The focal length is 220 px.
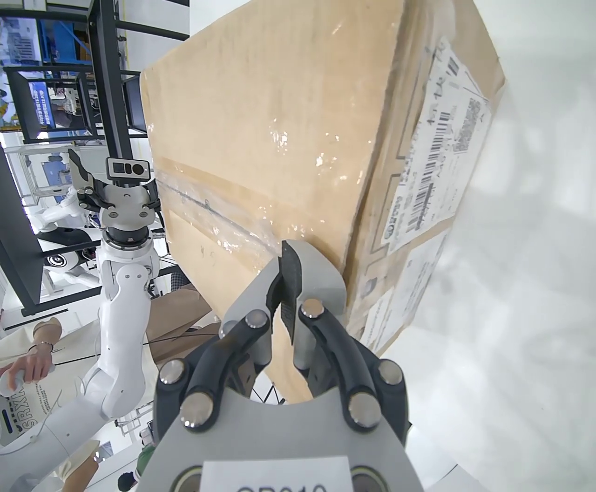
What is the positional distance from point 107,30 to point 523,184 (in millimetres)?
765

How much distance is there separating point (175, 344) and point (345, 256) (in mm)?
906

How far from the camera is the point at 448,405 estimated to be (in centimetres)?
23.9

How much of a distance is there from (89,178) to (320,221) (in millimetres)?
332

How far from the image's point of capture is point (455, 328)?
0.217 m

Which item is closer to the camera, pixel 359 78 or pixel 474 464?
pixel 359 78

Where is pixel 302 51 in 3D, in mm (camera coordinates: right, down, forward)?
(4, -76, 85)

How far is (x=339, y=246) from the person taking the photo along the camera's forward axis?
0.319 ft

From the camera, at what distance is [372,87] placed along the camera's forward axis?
0.070 meters

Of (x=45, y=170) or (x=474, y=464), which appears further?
(x=45, y=170)

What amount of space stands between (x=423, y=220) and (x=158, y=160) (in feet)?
0.942

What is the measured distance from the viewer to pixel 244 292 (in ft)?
0.322

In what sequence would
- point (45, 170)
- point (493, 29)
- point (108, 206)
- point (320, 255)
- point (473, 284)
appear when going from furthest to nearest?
point (45, 170) → point (108, 206) → point (473, 284) → point (493, 29) → point (320, 255)

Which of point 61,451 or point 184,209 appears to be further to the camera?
point 61,451

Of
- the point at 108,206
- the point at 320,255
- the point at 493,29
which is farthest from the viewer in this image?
the point at 108,206

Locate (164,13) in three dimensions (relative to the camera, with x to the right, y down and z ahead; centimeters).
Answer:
(-103.6, -188.1, 164.0)

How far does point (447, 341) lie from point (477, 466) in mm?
151

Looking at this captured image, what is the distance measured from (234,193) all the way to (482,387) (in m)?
0.289

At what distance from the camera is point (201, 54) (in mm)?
139

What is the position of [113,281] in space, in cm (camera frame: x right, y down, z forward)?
(-31.8, 6.4, 39.3)

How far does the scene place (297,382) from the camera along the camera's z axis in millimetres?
153

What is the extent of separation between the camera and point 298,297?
0.282 feet

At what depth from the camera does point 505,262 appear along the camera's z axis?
0.175 meters
